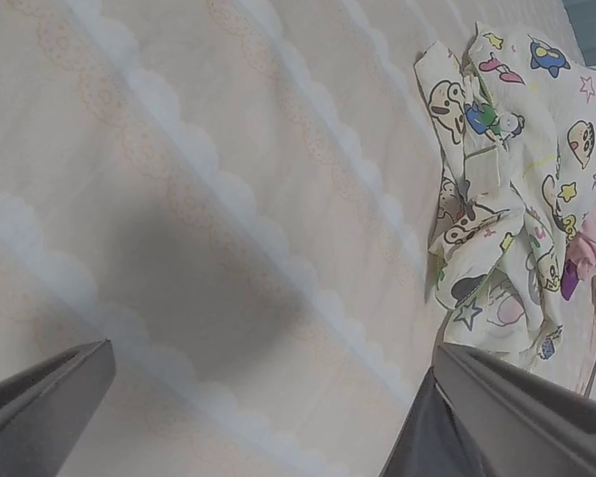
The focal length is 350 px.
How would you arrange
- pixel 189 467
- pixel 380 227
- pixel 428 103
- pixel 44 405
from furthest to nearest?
pixel 428 103
pixel 380 227
pixel 189 467
pixel 44 405

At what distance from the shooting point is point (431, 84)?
243 millimetres

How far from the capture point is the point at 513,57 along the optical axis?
10.97 inches

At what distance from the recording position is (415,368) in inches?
10.38

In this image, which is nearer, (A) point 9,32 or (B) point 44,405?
(B) point 44,405

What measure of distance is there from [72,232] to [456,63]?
0.278 metres

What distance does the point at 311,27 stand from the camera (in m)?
0.182

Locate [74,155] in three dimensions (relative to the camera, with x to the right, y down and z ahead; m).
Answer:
(-0.084, -0.029, 0.115)

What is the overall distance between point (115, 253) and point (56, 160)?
0.043 m

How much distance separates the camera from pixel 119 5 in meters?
0.117

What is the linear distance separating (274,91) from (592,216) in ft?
1.340

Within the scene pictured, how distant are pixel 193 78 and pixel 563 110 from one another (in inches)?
12.74

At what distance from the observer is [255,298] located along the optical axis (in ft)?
0.559

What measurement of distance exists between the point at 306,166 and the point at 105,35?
0.117m

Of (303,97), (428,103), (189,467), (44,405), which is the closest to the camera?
(44,405)

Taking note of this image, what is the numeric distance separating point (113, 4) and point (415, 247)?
236 millimetres

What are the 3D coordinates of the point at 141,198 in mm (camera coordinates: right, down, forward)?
(-63, -15, 133)

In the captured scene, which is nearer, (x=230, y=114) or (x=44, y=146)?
(x=44, y=146)

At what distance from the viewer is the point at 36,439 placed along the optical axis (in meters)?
0.061

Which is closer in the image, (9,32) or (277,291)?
(9,32)

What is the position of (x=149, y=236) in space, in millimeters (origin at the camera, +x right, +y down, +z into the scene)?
(-60, 0, 137)

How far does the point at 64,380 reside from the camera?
0.241ft

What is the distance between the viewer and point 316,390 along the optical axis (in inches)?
7.86
